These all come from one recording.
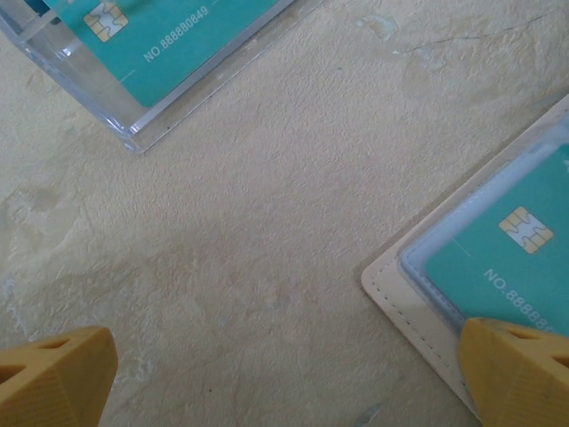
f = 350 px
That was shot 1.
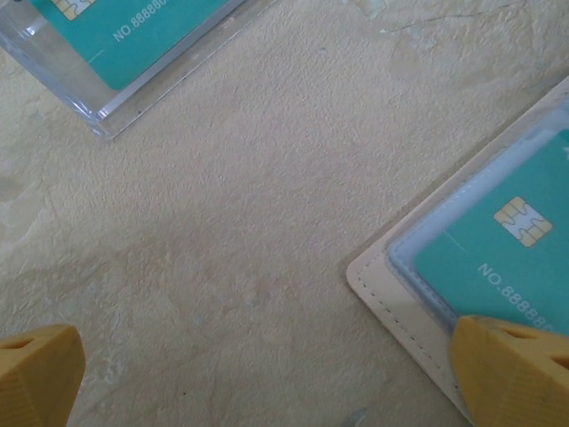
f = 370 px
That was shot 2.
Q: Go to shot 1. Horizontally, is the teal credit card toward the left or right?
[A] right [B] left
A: A
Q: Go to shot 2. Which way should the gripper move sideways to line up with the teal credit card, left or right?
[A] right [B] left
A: A
